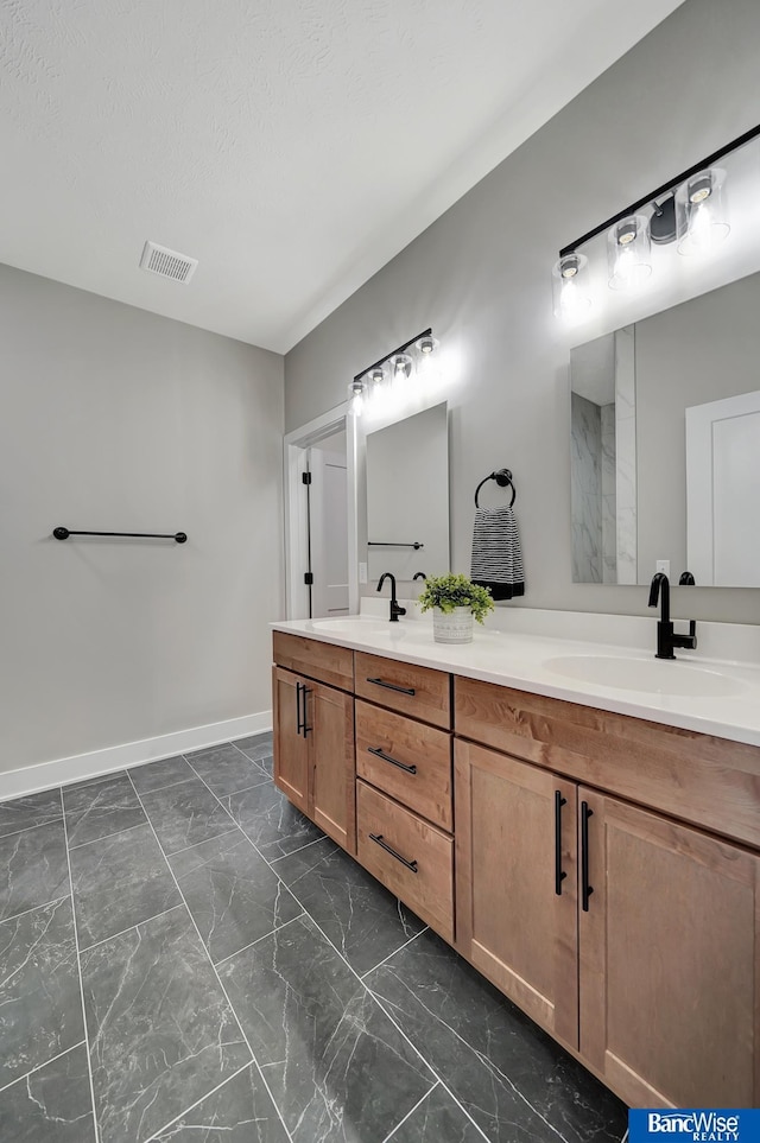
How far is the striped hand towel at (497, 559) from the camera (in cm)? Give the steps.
Edge pixels: (498, 507), (498, 601)
Real size ≈ 33.5 cm
Size in pixels = 601 - 507 = 94 px
Focal length ≈ 450 px
Distance from the camera = focal length · real size / size in pixels = 450 · 33.5 / 94 = 160.4 cm
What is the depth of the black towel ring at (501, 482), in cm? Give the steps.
Edge pixels: (474, 493), (516, 493)
Real size ≈ 15.5 cm
Size in pixels = 516 - 474 = 42 px
Distance from the camera = focal length · real size / size in pixels = 450 · 15.5 / 42 = 166.1 cm
